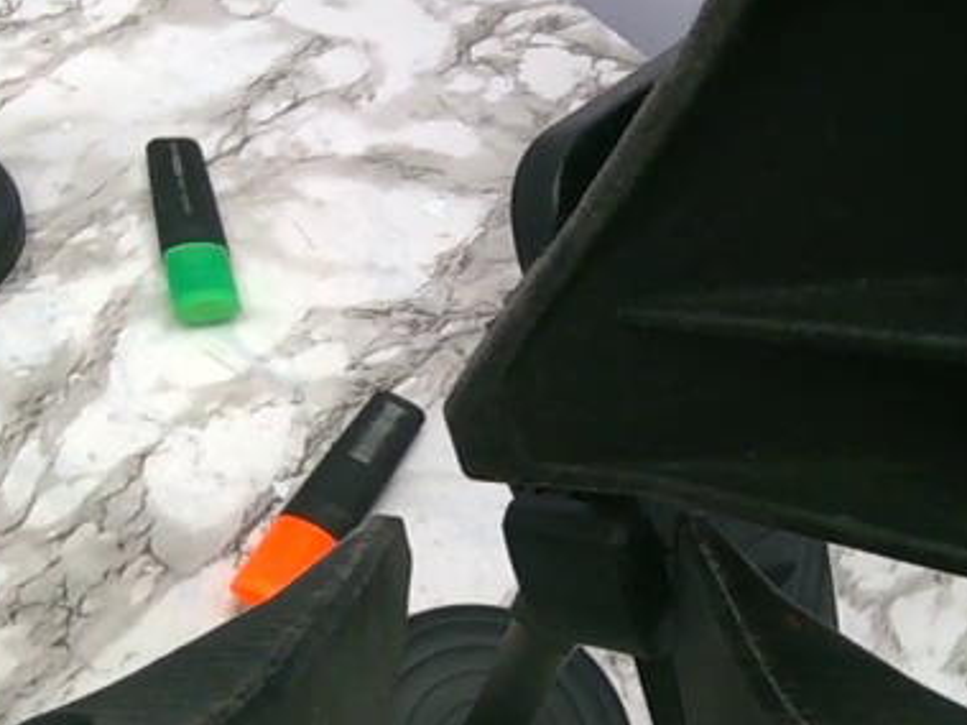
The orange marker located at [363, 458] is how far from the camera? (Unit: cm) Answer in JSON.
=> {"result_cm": 38.5}
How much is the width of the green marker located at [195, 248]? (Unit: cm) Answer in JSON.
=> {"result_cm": 2.6}
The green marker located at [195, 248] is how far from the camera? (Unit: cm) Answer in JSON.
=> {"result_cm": 41.9}
